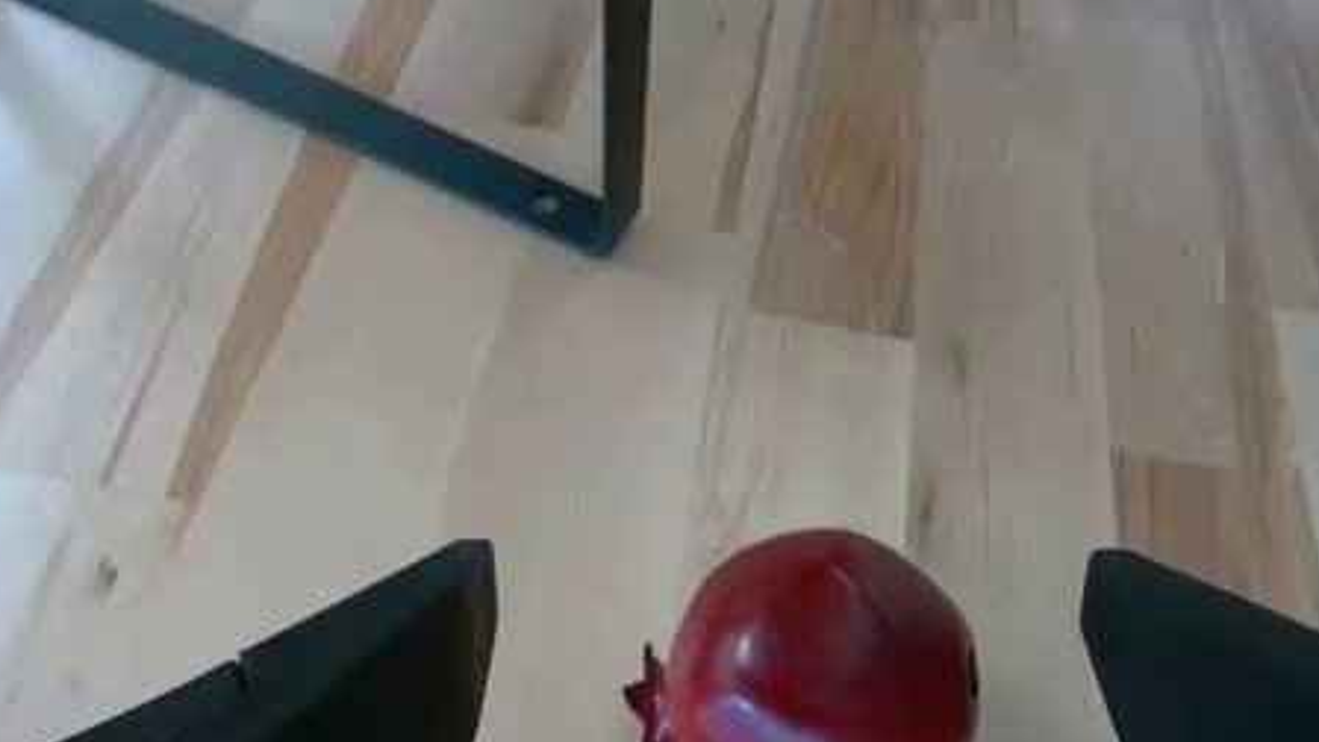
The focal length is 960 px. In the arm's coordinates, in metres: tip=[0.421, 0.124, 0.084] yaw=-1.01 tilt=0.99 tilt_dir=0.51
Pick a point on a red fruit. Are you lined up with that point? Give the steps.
Red fruit: pixel (808, 699)
Spot straight below the gripper: (773, 696)
Gap right in the picture: about 0.004 m
Gap up in the picture: about 0.000 m
Picture right, in the arm's axes = (cos(yaw), sin(yaw)) = (cos(-1.01), sin(-1.01)) = (0.532, -0.847)
Picture up, in the arm's axes = (-sin(yaw), cos(yaw)) = (0.847, 0.532)
Move = gap right * picture right + gap up * picture up = 0.004 * (0.532, -0.847) + 0.000 * (0.847, 0.532) = (0.002, -0.003) m
Goal = tip + move = (0.421, 0.124) + (0.002, -0.003) = (0.423, 0.121) m
Distance to move = sqrt(0.002^2 + (-0.003)^2) = 0.004 m
Lined up (within 0.02 m)? 0.004 < 0.02, so yes
